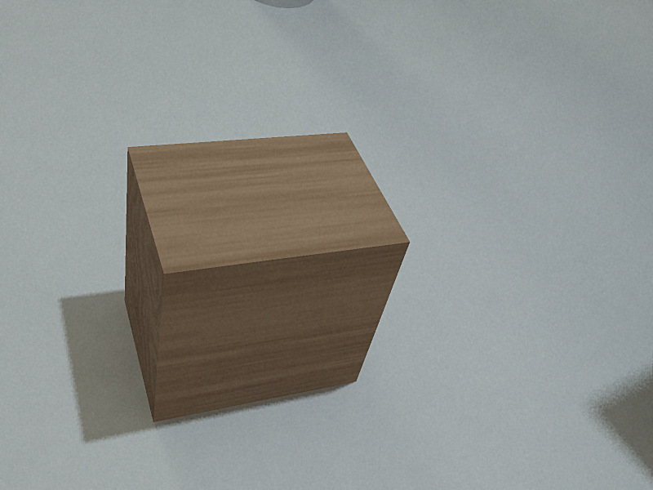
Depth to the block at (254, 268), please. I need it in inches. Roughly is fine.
7 in.
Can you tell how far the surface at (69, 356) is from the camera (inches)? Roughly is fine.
9 in.
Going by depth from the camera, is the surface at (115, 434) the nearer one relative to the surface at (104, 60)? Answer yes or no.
Yes.
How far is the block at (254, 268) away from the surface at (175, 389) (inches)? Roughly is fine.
2 in.
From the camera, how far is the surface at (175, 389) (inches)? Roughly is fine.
8 in.
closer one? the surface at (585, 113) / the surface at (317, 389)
The surface at (317, 389).
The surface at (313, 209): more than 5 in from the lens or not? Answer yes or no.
Yes.
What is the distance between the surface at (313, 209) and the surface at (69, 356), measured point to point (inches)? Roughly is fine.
4 in.
